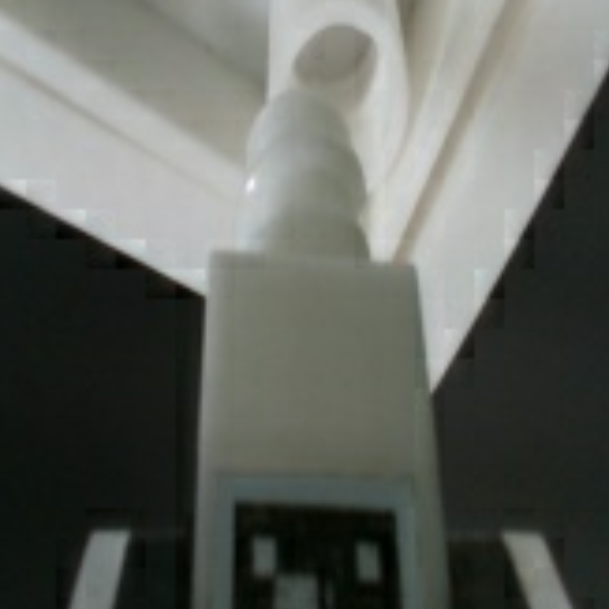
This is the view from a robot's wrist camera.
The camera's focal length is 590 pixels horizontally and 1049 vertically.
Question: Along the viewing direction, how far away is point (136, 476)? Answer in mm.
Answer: Its depth is about 232 millimetres.

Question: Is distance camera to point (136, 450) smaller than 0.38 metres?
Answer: yes

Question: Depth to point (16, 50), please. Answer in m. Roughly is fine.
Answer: About 0.13 metres from the camera.

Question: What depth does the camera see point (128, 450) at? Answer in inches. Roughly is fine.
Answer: It's 9 inches away.

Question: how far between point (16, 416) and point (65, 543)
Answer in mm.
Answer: Looks like 47 millimetres.

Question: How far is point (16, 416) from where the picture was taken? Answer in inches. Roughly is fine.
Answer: About 9 inches from the camera.

